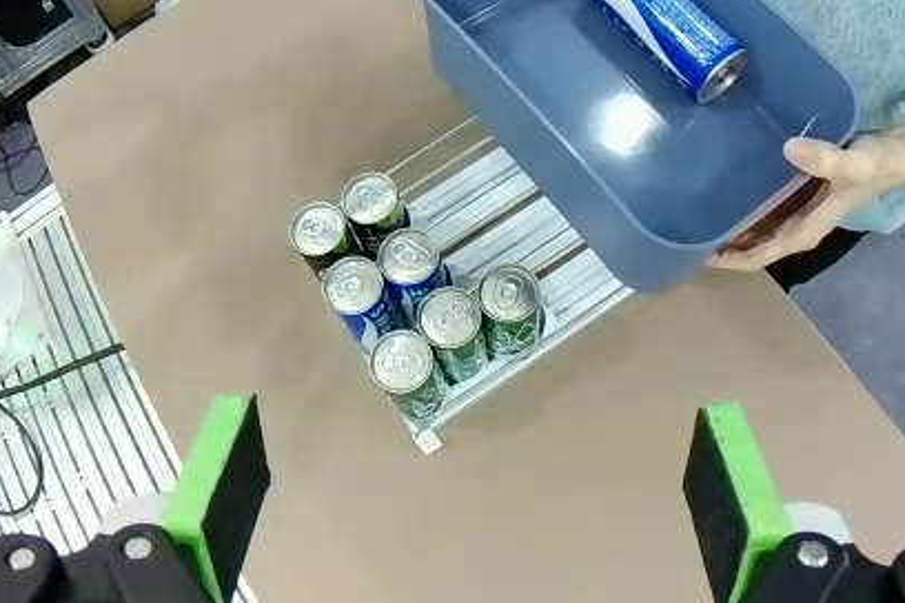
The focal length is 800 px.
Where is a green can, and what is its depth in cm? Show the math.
Location: (407, 371)
Edge pixels: (387, 394), (433, 353)
Size in the image = sqrt((433 - 387)**2 + (394 - 353)**2) = 62 px
Actual size ~ 5.0 cm
Depth = focal length * actual size / size in the image = 800 * 5.0 / 62 = 64.5 cm
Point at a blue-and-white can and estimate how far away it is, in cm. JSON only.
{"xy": [688, 43], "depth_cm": 55.5}
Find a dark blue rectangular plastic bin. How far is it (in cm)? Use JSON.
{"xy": [657, 176], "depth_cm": 56.2}
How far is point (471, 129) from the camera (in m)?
0.880
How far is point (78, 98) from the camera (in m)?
0.963
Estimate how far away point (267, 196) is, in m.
0.871
